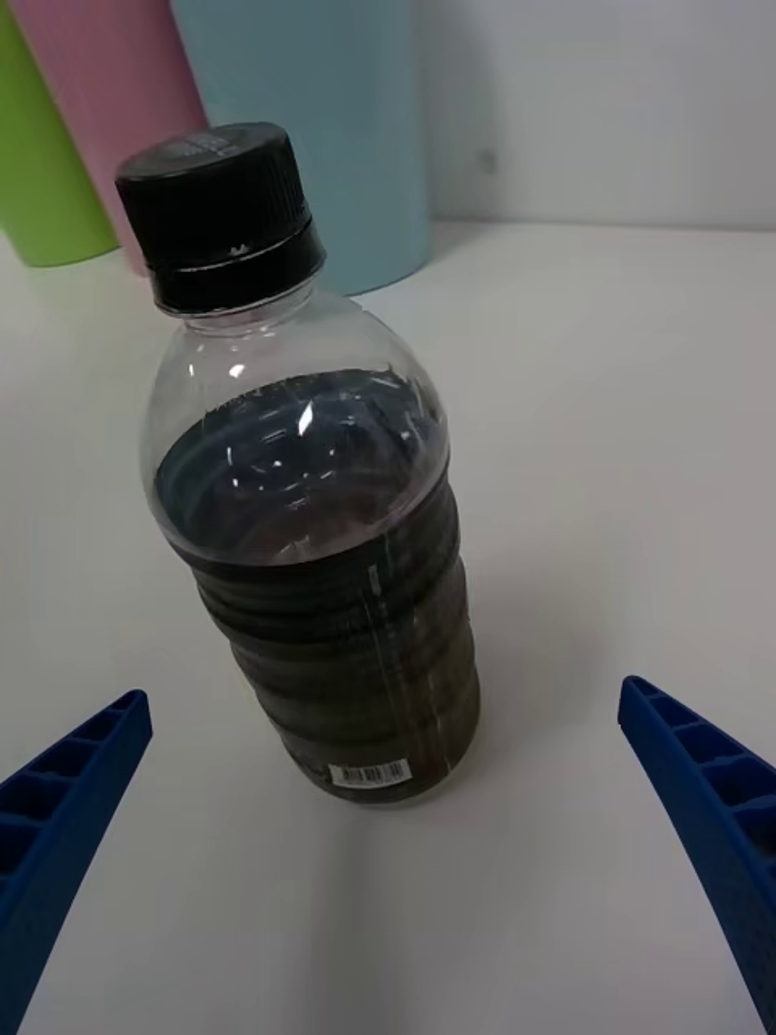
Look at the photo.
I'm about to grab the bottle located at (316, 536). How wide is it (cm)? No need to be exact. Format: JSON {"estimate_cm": 6}
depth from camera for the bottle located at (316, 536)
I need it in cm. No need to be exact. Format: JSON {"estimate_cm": 12}
